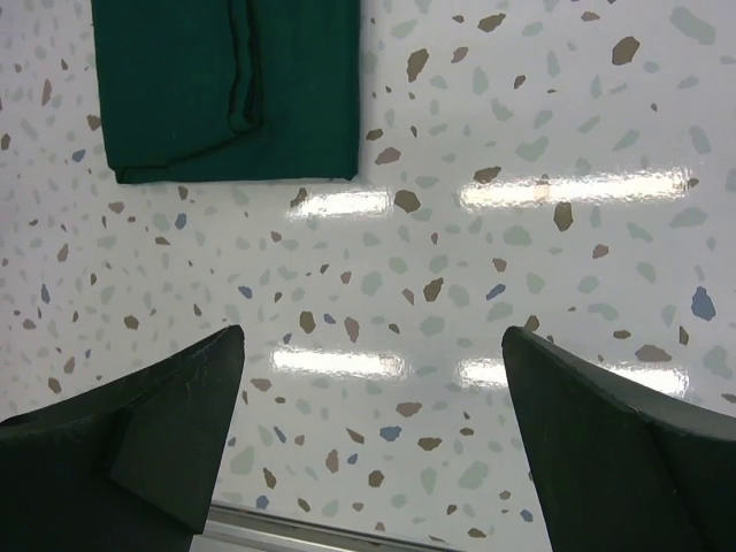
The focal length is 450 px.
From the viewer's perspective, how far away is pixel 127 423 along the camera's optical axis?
0.264ft

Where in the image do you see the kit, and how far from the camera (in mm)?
(223,86), 368 mm

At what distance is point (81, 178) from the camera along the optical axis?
0.453m

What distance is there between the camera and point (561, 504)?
0.105 meters

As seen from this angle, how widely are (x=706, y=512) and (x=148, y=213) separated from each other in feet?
1.513

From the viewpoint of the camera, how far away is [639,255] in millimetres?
297

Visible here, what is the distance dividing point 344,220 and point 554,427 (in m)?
0.278

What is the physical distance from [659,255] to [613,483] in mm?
261

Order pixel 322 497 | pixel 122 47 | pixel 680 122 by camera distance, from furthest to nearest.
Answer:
pixel 122 47
pixel 322 497
pixel 680 122

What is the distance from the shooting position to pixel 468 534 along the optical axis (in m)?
0.347

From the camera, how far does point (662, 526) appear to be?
2.71 inches

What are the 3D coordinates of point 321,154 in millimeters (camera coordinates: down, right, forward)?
(-101, -44, 355)

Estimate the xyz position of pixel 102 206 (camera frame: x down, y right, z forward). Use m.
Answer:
(-0.076, -0.273, 0.446)

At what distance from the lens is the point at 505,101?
319 millimetres

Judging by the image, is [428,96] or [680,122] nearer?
[680,122]

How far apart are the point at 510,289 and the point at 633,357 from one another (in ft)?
0.303

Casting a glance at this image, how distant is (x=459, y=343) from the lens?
340mm

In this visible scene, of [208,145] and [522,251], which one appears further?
[208,145]
